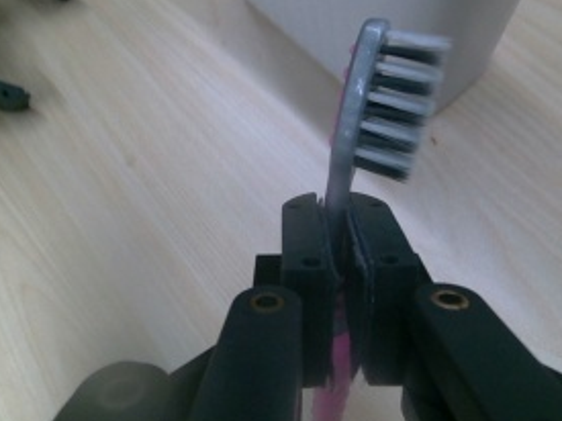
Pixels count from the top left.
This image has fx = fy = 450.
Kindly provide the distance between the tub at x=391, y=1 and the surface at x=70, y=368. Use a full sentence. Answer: The Euclidean distance from the tub at x=391, y=1 to the surface at x=70, y=368 measures 20.8 centimeters.
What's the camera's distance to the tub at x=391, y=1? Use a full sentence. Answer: Measured from the camera, the tub at x=391, y=1 is 14.1 centimeters away.
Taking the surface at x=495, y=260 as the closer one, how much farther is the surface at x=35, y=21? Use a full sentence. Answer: Along the viewing axis, the surface at x=35, y=21 lies beyond the surface at x=495, y=260 by 8.9 centimeters.
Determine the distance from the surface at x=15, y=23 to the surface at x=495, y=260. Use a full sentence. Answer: The real-world distance between the surface at x=15, y=23 and the surface at x=495, y=260 is approximately 31.5 centimeters.
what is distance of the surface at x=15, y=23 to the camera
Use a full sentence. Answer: In this image, the depth of the surface at x=15, y=23 is roughly 28.6 centimeters.
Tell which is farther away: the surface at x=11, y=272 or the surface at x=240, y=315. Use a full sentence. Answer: Given the surface at x=11, y=272 and the surface at x=240, y=315, the farther one from the lens is the surface at x=11, y=272.
